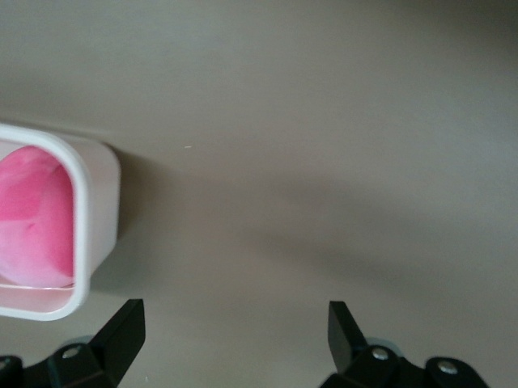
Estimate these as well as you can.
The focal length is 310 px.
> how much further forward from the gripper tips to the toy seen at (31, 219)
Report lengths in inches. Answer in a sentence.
The forward distance from the fingertips along the tool axis to the toy seen at (31, 219) is 8.8 inches.
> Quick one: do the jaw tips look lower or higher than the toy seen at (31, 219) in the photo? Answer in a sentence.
In the photo, the jaw tips appear lower than the toy seen at (31, 219).
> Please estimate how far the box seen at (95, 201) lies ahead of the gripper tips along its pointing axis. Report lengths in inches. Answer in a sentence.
Looking down the gripper's axis, the fingertips are behind the box seen at (95, 201) by 8.9 inches.
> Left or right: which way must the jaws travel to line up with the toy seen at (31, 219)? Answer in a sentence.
For alignment with the toy seen at (31, 219), the direction of travel is left.
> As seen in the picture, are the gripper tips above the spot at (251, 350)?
Yes.
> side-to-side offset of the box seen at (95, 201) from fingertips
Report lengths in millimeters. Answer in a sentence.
Lining my fingers up with the box seen at (95, 201) takes a sideways move of 190 millimeters left.
